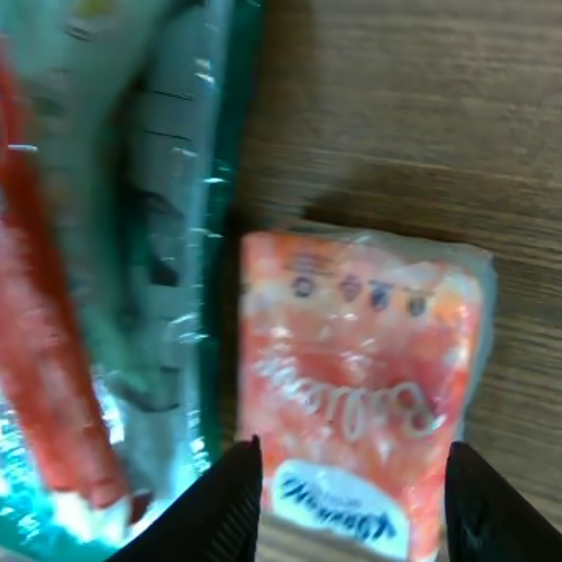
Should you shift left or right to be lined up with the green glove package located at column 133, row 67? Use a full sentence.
With the gripper as reference, the green glove package located at column 133, row 67 sits to the left.
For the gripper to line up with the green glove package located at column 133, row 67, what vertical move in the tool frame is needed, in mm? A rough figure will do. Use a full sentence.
In tool coordinates, the vertical delta from the gripper's pointing axis to the green glove package located at column 133, row 67 is 68 millimetres up.
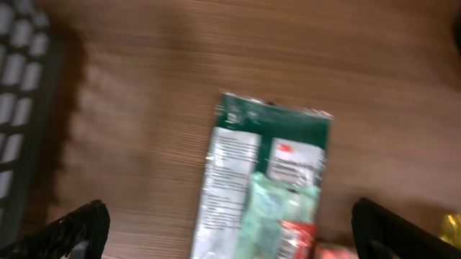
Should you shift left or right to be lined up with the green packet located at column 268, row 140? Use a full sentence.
With the gripper as reference, the green packet located at column 268, row 140 sits to the right.
